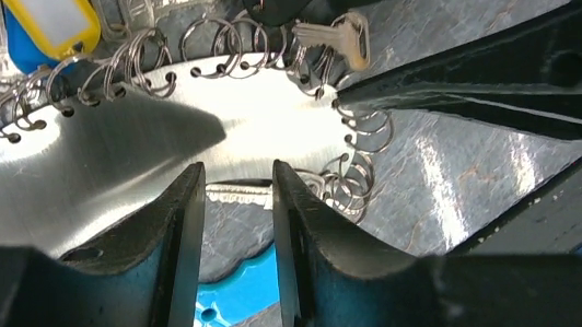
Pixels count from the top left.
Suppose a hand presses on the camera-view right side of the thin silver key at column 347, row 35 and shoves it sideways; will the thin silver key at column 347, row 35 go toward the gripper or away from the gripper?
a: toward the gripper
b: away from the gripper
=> a
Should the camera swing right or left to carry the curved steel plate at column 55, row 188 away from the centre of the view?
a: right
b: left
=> a
